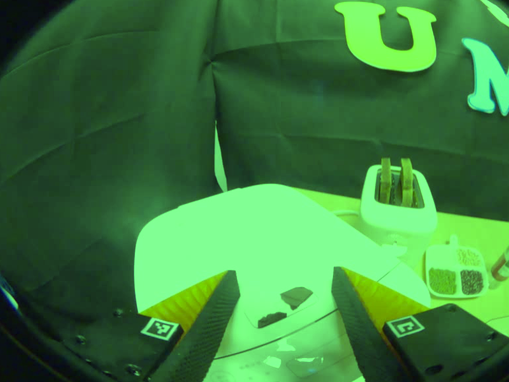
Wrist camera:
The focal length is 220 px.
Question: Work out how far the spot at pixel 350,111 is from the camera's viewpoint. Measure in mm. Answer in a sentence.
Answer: The distance between the lens and the spot at pixel 350,111 is 568 mm.

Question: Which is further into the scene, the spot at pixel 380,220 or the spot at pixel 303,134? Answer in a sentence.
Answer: Comparing how far the spot at pixel 380,220 and the spot at pixel 303,134 are from the camera, the farther is the spot at pixel 303,134.

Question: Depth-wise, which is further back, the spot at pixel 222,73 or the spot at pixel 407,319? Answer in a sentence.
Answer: Depth comparison of the spot at pixel 222,73 and the spot at pixel 407,319: the farther is the spot at pixel 222,73.

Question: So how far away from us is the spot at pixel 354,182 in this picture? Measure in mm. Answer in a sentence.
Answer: Measured from the camera, the spot at pixel 354,182 is 678 mm away.

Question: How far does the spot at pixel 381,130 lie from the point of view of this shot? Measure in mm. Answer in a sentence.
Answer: From the lens, the spot at pixel 381,130 is about 544 mm away.

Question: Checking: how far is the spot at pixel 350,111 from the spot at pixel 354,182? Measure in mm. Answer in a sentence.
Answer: The real-world distance between the spot at pixel 350,111 and the spot at pixel 354,182 is approximately 282 mm.

